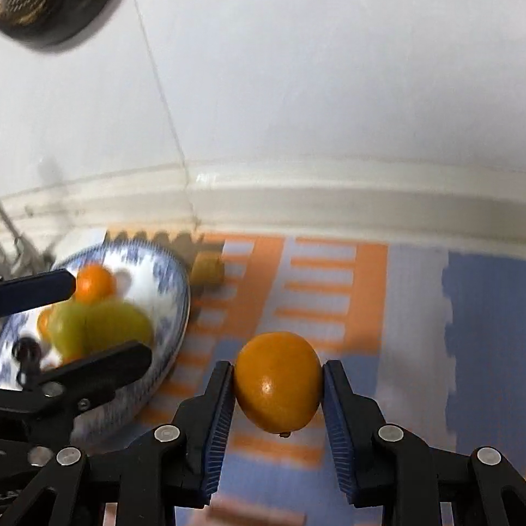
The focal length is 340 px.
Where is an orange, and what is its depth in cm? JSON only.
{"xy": [277, 370], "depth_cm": 10.7}
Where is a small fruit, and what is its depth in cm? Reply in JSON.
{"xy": [113, 321], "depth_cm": 19.8}
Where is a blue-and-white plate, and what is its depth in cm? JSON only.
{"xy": [152, 279], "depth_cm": 27.5}
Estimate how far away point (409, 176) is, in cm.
25.4
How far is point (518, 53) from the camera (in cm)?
15.1
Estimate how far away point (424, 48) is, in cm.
17.7
